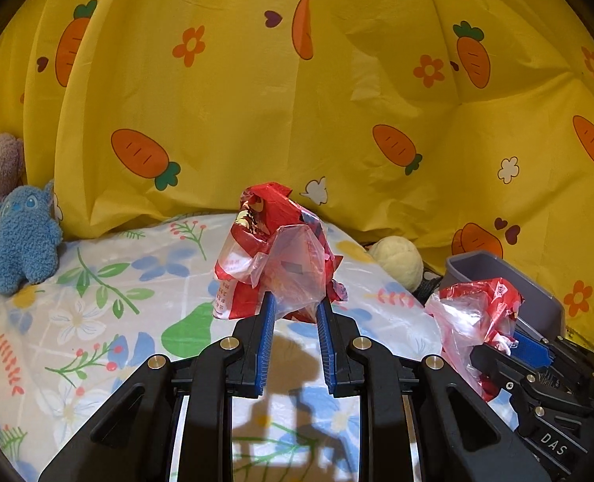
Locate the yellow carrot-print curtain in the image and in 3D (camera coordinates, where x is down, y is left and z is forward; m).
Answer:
[338, 106], at (-0.277, -0.086, 0.436)

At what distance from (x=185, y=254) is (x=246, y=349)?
32.5cm

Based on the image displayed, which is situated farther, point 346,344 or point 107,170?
point 107,170

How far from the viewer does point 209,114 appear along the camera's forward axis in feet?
1.134

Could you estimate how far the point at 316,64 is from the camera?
327 millimetres

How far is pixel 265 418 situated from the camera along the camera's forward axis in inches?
6.61

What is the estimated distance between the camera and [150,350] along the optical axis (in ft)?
0.676

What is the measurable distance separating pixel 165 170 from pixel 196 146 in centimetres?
8.8

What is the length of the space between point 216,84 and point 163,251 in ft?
0.952

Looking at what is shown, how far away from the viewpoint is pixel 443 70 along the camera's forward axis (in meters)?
0.375

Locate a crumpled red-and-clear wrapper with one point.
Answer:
(277,249)

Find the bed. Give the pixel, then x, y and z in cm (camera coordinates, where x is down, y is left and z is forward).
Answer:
(101, 303), at (8.6, 26.6, 23.9)

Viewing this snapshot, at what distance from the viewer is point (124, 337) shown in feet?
0.687

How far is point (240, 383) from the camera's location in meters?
0.064

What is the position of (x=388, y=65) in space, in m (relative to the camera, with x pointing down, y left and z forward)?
(-0.393, -0.207, 0.404)

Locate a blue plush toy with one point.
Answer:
[21, 240]

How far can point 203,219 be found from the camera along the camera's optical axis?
436 mm

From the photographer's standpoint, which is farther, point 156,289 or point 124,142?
point 124,142

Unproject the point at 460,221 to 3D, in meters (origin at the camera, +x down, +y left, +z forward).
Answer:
(-0.049, -0.421, 0.517)

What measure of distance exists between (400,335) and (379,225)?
36.6 centimetres

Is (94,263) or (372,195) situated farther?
(372,195)
